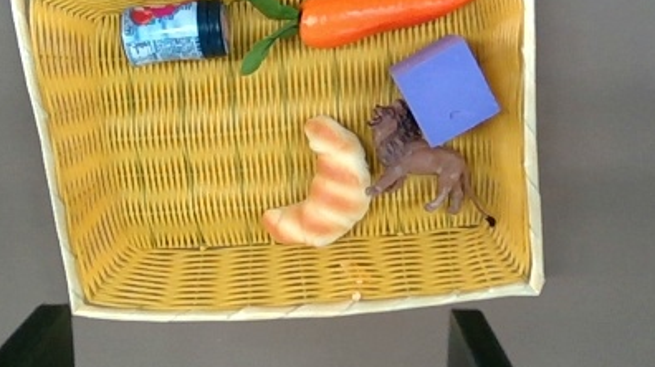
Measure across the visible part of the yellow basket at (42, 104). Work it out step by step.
Physical span ≈ 38.3 cm
Edge pixels: (45, 161), (535, 105)
Span in the image = √((535 − 45)² + (161 − 105)²) = 493 px
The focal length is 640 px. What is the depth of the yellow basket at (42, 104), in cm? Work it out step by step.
Depth = focal length × physical span ÷ span in the image = 640 × 38.3 ÷ 493 = 49.7 cm
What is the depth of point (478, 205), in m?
0.549
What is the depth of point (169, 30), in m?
0.496
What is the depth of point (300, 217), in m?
0.544
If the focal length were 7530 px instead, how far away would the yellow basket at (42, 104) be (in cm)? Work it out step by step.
Depth = focal length × physical span ÷ span in the image = 7530 × 38.3 ÷ 493 = 585.0 cm
